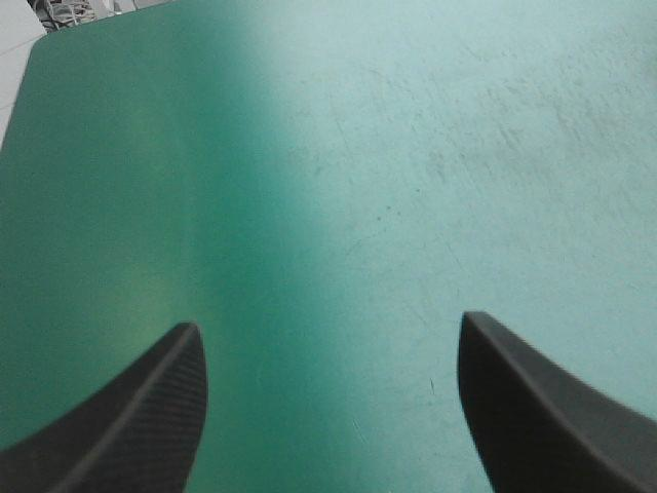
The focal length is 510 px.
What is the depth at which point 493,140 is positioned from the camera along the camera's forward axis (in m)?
0.441

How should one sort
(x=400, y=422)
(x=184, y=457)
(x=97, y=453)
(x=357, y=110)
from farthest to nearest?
(x=357, y=110), (x=400, y=422), (x=184, y=457), (x=97, y=453)

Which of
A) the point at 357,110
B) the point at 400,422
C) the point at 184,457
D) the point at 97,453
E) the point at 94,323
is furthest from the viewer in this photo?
the point at 357,110

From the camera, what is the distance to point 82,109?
56.5cm

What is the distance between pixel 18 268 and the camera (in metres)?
0.442

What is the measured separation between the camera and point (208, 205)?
44.9 cm

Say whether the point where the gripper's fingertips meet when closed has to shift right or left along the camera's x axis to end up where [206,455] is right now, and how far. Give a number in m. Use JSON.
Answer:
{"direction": "left", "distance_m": 0.075}

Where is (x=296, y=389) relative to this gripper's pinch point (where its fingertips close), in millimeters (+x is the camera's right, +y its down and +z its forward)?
(-20, 80, 217)

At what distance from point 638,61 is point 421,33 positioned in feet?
0.680

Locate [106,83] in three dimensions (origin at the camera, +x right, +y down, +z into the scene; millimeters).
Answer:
(-250, -158, 587)

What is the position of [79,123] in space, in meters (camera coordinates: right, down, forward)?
(-0.263, -0.105, 0.551)

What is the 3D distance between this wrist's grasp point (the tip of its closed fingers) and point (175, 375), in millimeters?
37

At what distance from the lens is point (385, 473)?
299mm

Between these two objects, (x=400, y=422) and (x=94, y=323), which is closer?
(x=400, y=422)

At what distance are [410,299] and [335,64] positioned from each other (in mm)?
290

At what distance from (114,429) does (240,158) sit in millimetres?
416

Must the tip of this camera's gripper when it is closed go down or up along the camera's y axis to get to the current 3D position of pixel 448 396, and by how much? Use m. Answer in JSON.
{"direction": "down", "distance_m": 0.078}

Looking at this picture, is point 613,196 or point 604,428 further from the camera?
point 613,196

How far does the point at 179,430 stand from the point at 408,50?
0.501 m

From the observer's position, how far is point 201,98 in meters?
0.543

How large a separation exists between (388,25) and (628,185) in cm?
30.6

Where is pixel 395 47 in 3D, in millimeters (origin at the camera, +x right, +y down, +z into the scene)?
(76, -185, 542)

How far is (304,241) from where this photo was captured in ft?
1.341

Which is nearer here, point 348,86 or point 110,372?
point 110,372

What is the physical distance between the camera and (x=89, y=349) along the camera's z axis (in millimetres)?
382

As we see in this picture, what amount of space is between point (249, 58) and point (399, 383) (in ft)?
1.311

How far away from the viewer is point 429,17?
1.851ft
